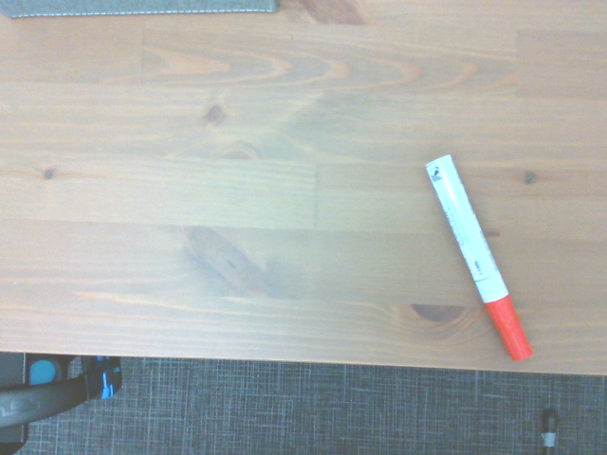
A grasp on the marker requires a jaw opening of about sixteen millimetres.
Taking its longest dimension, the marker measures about one hundred thirty-two millimetres.
